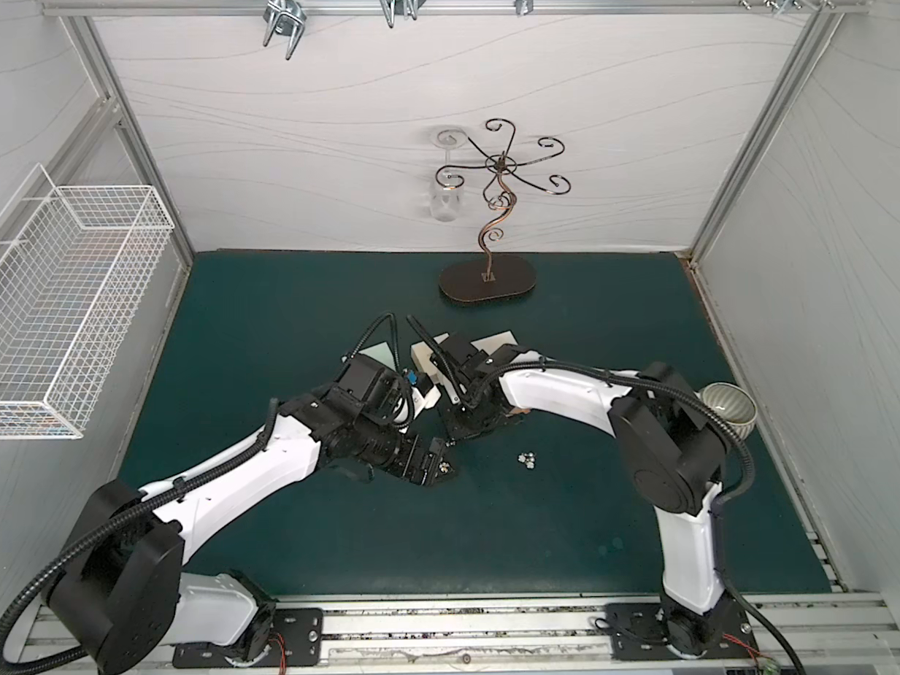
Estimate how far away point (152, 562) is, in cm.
41.1
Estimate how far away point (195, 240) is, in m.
1.250
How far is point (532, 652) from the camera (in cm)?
74.2
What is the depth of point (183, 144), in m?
1.038
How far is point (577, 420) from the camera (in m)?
0.631
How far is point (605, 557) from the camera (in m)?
0.824
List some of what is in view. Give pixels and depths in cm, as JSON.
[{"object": "white wire basket", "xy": [87, 277], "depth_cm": 76.0}, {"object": "aluminium base rail", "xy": [767, 630], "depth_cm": 72.6}, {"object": "bronze swirl jewelry stand", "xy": [503, 184], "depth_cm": 98.8}]
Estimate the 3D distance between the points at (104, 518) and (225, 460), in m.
0.103
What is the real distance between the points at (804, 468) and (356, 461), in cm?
80.9
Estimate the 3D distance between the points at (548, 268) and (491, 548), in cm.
62.0
